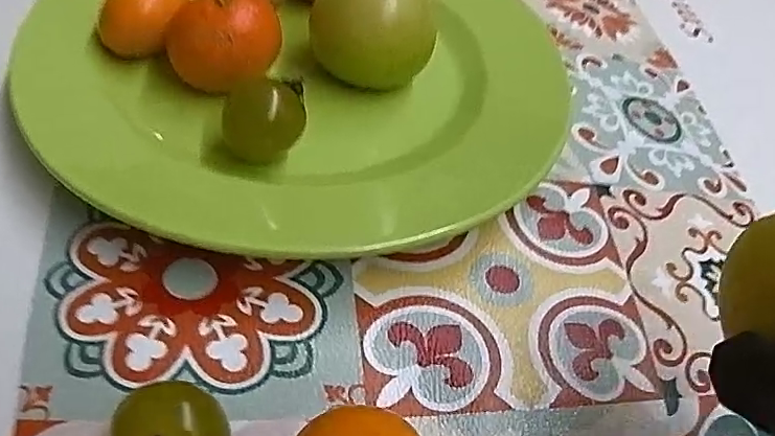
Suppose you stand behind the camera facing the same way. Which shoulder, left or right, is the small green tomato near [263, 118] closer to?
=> left
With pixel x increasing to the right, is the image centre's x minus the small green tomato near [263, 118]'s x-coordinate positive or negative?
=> positive
